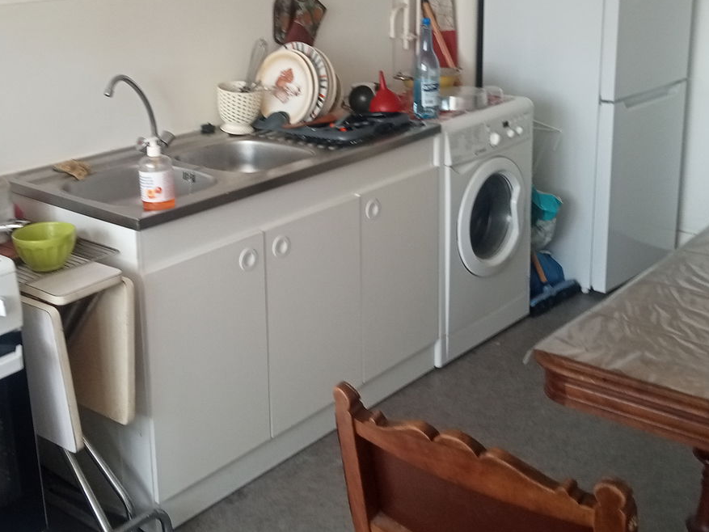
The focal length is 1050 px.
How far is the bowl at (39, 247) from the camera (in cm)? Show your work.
Edge pixels: (11, 238), (76, 238)
Physical size: about 14.8 cm
Apparent size = 76 - 11 = 65 px
Depth = focal length * physical size / apparent size = 1050 * 14.8 / 65 = 239.1 cm
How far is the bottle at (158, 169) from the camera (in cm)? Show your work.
Edge pixels: (152, 137), (159, 210)
Physical size: about 17.9 cm
Apparent size = sqrt((159 - 152)^2 + (210 - 137)^2) = 73 px
Depth = focal length * physical size / apparent size = 1050 * 17.9 / 73 = 257.5 cm
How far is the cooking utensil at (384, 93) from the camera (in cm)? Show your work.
Edge pixels: (381, 71), (381, 113)
Physical size: about 13.5 cm
Apparent size = 113 - 71 = 42 px
Depth = focal length * physical size / apparent size = 1050 * 13.5 / 42 = 337.5 cm
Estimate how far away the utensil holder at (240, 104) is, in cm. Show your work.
Edge pixels: (239, 80), (239, 135)
Physical size: about 17.3 cm
Apparent size = 135 - 80 = 55 px
Depth = focal length * physical size / apparent size = 1050 * 17.3 / 55 = 330.3 cm
